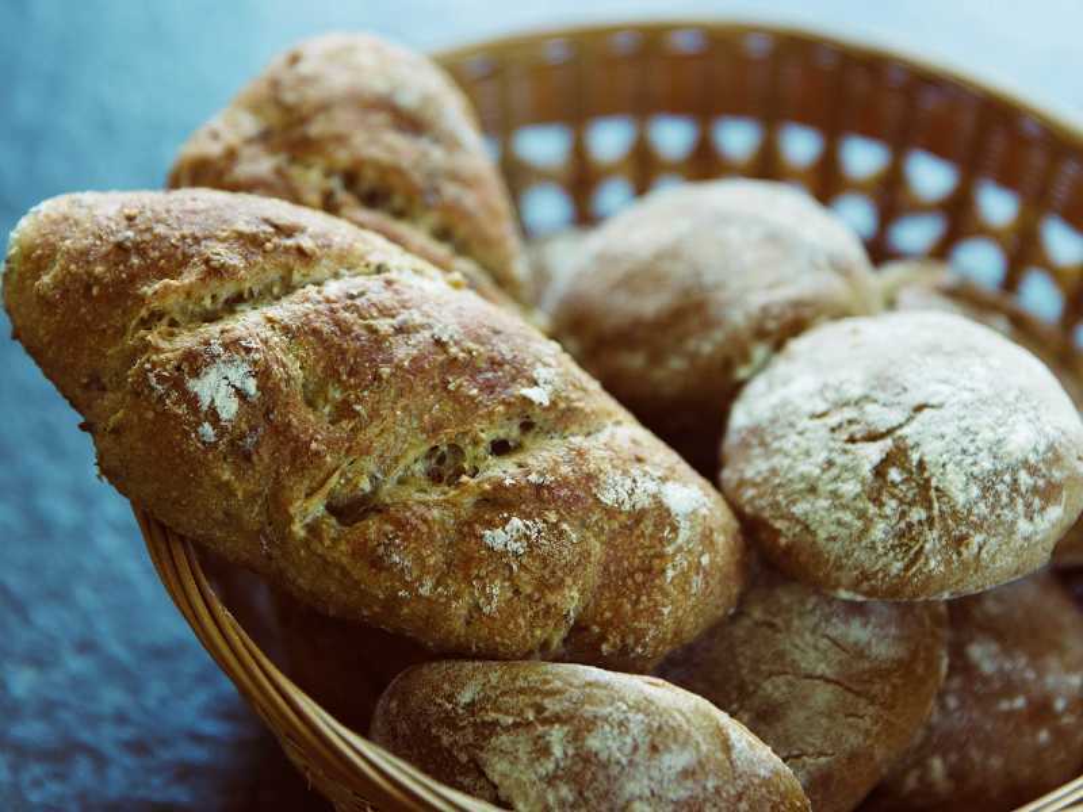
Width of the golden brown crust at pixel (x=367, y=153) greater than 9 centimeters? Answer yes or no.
No.
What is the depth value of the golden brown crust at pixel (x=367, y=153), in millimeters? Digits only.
623
